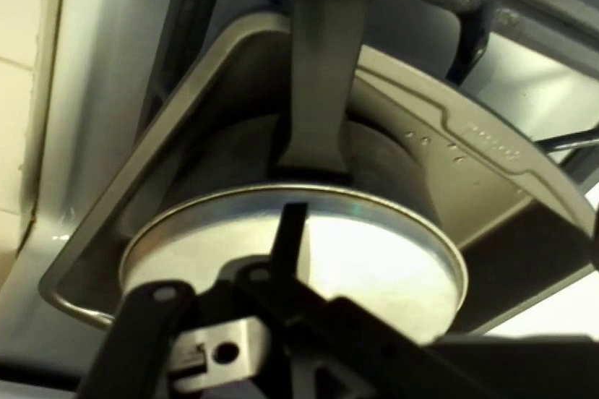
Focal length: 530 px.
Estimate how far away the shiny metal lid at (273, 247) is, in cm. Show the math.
Physical size ~ 14.0 cm
Edge pixels: (145, 227), (467, 279)
Size in the image = sqrt((467 - 145)**2 + (279 - 227)**2) = 326 px
Depth = focal length * physical size / size in the image = 530 * 14.0 / 326 = 22.8 cm
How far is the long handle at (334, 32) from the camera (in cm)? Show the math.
Physical size ~ 2.1 cm
Edge pixels: (291, 29), (362, 35)
Size in the image = sqrt((362 - 291)**2 + (35 - 29)**2) = 71 px
Depth = focal length * physical size / size in the image = 530 * 2.1 / 71 = 15.7 cm
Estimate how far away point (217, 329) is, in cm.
10.9
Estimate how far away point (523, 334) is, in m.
0.452
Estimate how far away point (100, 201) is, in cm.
21.5
